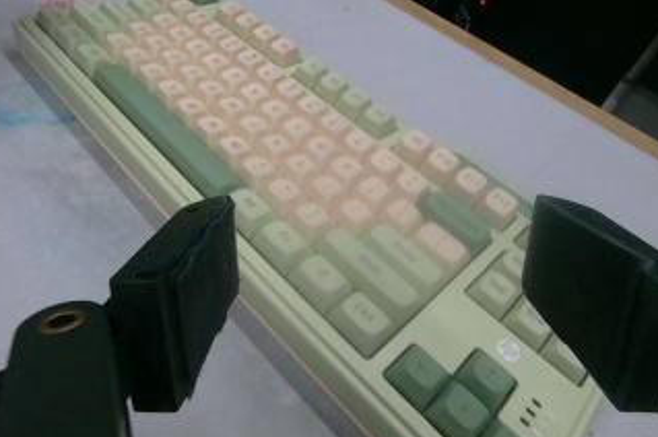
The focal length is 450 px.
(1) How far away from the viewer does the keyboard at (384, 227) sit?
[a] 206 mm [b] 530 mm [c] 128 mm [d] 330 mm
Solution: a
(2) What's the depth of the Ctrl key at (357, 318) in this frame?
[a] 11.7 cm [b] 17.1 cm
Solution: b
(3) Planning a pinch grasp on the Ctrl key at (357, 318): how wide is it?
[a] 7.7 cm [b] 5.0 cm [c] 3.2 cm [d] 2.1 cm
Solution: d
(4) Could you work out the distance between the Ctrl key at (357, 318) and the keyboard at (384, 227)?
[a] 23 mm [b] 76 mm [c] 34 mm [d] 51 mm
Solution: d
